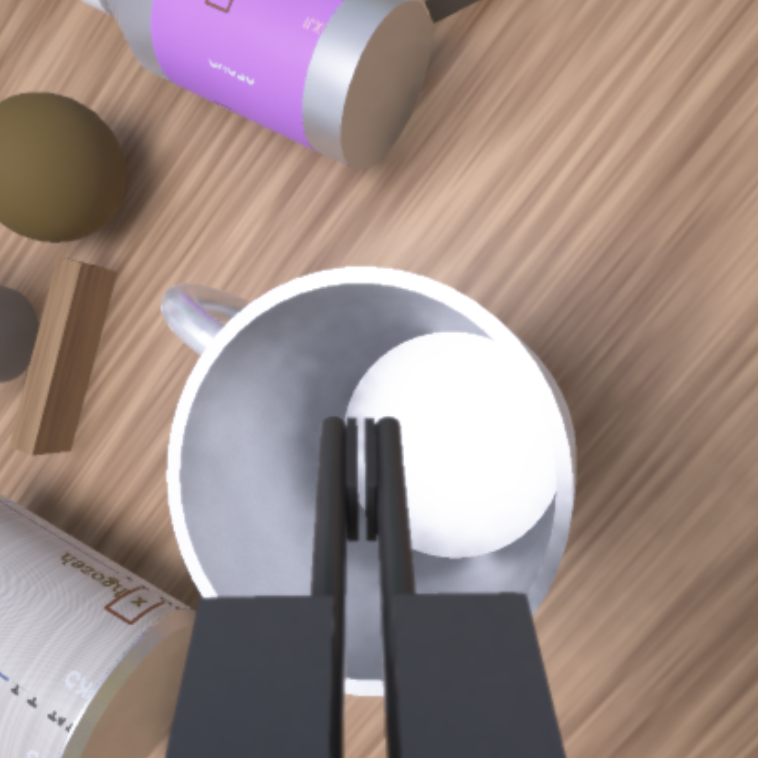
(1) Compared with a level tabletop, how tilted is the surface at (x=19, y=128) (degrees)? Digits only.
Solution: 23
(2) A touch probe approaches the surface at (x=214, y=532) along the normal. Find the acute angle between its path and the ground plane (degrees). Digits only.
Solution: 0
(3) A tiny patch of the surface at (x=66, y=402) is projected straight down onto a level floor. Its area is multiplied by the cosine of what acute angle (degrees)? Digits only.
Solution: 90
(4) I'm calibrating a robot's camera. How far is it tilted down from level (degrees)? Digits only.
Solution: 73
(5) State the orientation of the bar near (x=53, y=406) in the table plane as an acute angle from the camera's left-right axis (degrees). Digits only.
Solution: 73
